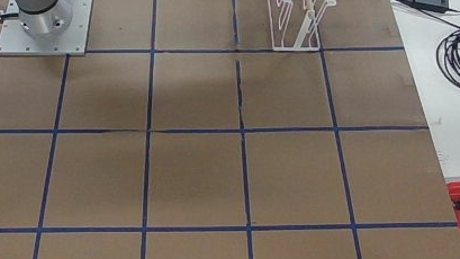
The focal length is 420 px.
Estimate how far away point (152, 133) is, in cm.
105.9
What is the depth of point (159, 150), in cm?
103.9
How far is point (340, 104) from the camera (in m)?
1.091
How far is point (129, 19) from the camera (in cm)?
123.7
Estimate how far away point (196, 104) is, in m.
1.100
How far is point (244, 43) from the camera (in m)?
1.190
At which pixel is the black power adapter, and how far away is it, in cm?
(438, 2), 133.0 cm
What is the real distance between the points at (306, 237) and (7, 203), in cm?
69.6
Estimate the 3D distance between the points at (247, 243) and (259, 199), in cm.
10.1
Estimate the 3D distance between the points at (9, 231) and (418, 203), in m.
0.946
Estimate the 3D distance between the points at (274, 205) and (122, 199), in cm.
35.9
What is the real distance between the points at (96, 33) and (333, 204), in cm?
78.2
